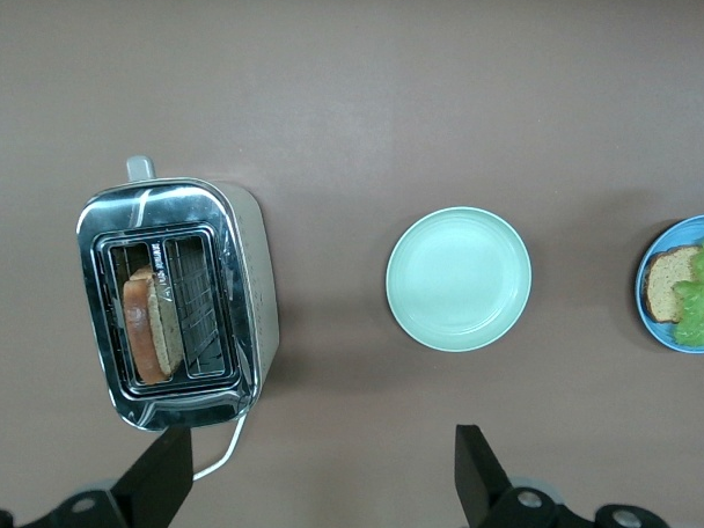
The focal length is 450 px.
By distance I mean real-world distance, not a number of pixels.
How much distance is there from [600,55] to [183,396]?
2.163 feet

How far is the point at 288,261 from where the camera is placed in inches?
24.11

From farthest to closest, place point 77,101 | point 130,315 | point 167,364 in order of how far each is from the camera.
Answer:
1. point 77,101
2. point 167,364
3. point 130,315

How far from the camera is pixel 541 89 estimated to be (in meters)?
0.59

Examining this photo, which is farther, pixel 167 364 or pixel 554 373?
pixel 554 373

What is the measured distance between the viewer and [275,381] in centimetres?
63.6

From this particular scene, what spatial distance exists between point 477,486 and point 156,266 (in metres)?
0.38

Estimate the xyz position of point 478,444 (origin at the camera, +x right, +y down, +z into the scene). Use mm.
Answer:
(38, 53, 132)

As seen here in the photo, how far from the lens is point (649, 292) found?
624mm

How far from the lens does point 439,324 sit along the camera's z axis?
0.63 meters

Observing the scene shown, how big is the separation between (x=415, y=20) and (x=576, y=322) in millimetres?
470

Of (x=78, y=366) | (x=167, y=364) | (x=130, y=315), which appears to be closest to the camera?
(x=130, y=315)

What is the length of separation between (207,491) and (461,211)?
54.4cm

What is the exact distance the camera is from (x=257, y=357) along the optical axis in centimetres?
45.1

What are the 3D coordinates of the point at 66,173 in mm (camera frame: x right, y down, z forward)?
(-374, -119, 584)

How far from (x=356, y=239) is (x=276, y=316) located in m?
0.15

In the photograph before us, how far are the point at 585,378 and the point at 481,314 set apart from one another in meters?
0.19

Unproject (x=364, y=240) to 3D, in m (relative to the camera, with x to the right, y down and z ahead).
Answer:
(0.017, -0.032, 0.613)

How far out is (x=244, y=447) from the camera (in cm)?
64.8

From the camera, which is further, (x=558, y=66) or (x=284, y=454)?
(x=284, y=454)

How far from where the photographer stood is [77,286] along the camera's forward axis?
605mm

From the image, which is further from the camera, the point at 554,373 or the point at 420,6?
the point at 554,373

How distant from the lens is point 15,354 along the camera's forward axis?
61.5 centimetres
